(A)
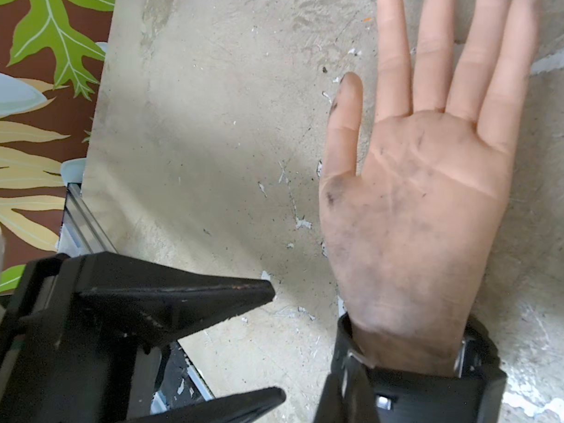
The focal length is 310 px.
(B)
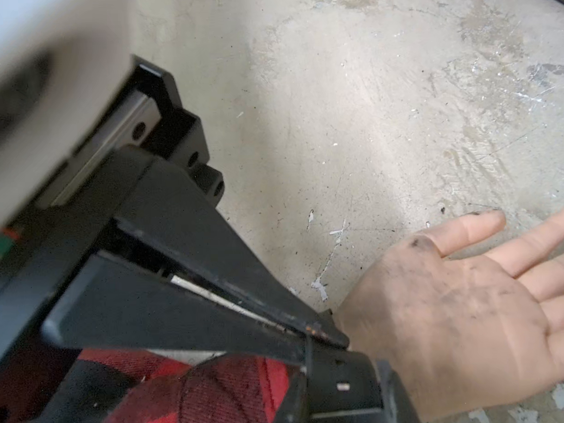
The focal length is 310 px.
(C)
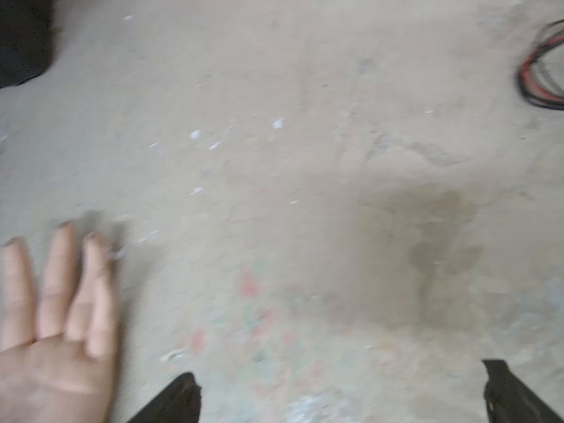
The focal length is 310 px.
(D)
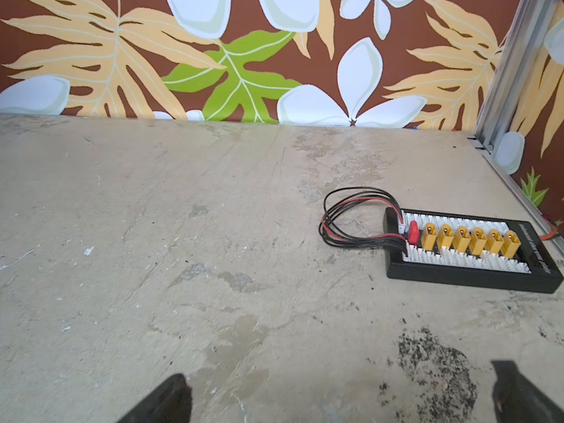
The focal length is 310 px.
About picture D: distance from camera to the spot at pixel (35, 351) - 22.3 cm
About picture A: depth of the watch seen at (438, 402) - 10.7 cm
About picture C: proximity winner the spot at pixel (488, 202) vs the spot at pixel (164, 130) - the spot at pixel (488, 202)
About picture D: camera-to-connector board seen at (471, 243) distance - 24.3 cm
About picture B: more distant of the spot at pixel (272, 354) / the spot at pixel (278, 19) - the spot at pixel (278, 19)
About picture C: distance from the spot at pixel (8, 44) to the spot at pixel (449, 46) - 38.3 cm
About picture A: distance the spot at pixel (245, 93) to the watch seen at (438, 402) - 26.2 cm
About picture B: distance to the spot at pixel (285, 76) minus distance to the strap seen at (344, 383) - 23.7 cm
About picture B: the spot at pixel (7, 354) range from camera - 7.9 cm
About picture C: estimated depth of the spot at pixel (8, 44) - 32.6 cm
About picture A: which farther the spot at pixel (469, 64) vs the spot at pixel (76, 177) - the spot at pixel (76, 177)
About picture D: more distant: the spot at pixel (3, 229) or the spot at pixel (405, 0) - the spot at pixel (405, 0)
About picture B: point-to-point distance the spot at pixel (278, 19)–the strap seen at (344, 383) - 38.6 cm
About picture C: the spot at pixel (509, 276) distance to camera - 17.3 cm
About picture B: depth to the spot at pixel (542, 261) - 15.3 cm
